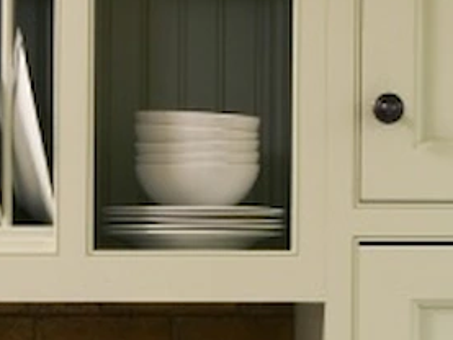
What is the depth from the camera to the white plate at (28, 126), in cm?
225.2
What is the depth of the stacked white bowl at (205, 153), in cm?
228.5
